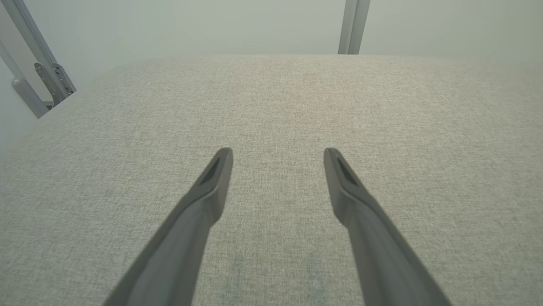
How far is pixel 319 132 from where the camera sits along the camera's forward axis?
0.235 meters

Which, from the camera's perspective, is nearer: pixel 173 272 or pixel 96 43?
pixel 173 272

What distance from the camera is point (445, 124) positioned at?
0.239 meters

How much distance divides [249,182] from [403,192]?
0.417 feet

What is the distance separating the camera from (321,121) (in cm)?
24.8

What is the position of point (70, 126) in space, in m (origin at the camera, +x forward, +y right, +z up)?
(0.268, -0.247, 0.032)

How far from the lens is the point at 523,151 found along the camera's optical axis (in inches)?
8.23

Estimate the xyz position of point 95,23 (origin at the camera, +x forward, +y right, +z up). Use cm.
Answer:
(68.0, -56.3, 41.3)

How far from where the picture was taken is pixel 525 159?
20.2 centimetres

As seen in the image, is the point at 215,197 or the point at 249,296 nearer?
the point at 215,197

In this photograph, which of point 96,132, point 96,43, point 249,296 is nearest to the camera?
point 249,296

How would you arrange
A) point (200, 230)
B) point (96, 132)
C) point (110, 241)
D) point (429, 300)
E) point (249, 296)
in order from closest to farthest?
point (429, 300) < point (200, 230) < point (249, 296) < point (110, 241) < point (96, 132)

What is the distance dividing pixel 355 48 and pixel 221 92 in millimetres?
601

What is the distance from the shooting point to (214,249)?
6.36 inches

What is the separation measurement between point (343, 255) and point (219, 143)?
14.9 cm

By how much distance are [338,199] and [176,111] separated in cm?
24.4

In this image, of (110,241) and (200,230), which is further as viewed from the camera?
(110,241)

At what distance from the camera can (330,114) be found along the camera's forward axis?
0.256 m

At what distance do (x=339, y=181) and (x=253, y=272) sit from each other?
0.103 metres

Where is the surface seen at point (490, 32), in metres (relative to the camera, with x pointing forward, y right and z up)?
(0.655, 0.684, 0.375)

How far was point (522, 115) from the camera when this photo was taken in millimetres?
248

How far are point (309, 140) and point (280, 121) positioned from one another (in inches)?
1.65

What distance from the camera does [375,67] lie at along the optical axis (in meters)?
0.350
